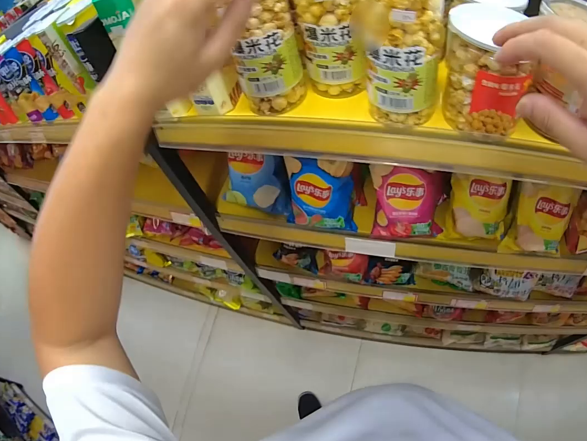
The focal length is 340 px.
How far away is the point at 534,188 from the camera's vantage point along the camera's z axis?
0.454 m

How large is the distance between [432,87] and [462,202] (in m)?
0.257

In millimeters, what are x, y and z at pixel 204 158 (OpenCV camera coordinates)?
(-203, -136, 747)

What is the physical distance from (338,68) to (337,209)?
0.264 metres

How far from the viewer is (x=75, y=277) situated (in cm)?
22.0

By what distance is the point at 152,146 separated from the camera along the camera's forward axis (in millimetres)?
510

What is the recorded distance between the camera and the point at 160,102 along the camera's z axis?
216 millimetres

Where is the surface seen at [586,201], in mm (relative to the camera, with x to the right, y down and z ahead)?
(562, -26, 476)

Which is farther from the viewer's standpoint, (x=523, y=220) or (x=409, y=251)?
(x=409, y=251)

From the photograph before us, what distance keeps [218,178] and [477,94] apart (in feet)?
2.113

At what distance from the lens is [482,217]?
1.687ft

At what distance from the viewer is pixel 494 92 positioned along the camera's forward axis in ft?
0.910

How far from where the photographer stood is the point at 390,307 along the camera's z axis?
1.075 metres

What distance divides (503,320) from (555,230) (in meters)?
0.595

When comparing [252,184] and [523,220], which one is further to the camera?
[252,184]

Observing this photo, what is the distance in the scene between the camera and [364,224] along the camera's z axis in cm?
66.0

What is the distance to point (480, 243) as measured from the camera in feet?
1.824

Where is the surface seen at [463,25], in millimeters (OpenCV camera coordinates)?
(160, -185, 257)

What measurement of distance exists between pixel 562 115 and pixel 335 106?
11.65 inches

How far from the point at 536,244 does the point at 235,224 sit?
0.597 metres
